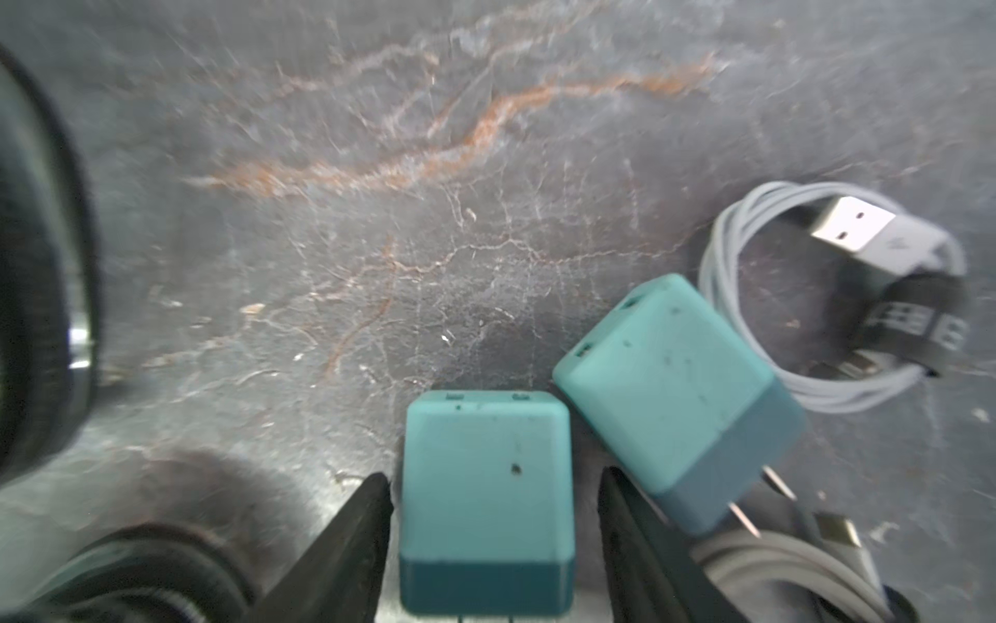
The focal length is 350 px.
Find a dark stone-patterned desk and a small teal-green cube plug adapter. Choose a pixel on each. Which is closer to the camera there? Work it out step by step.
Dark stone-patterned desk: pixel (377, 216), depth ≈ 11.2 cm
Small teal-green cube plug adapter: pixel (484, 452), depth ≈ 8.2 cm
Depths: 8.2 < 11.2
Answer: small teal-green cube plug adapter
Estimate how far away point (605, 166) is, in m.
0.114
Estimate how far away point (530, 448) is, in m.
0.082
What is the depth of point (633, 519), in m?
0.075
